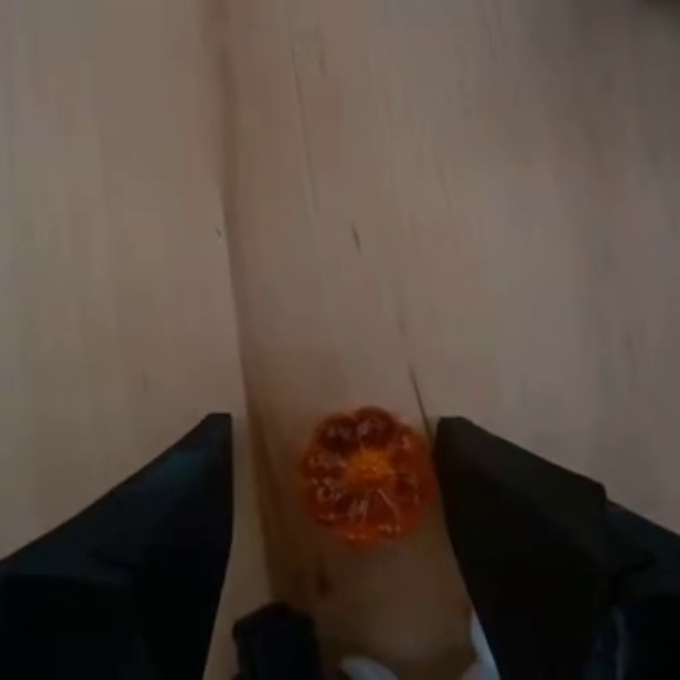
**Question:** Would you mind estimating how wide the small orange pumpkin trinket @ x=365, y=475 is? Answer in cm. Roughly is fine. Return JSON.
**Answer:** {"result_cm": 2}

